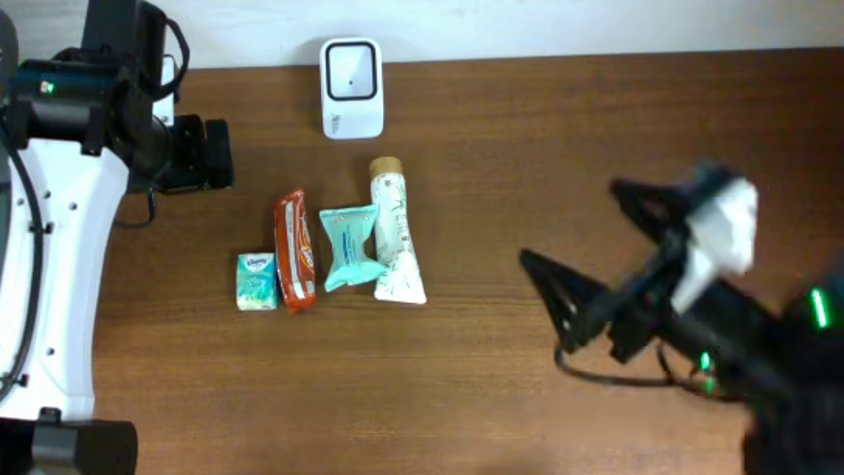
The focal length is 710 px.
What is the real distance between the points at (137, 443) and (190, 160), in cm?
25.7
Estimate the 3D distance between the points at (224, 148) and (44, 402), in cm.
31.5
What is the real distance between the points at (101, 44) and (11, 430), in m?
0.285
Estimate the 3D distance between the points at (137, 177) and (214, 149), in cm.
9.1
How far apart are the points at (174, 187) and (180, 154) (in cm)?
3.0
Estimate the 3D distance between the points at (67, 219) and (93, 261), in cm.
3.6
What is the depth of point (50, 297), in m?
0.440
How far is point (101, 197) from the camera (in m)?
0.468
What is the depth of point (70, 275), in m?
0.444
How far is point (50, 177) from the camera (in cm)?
45.1
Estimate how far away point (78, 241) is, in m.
0.450
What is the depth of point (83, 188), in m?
0.452
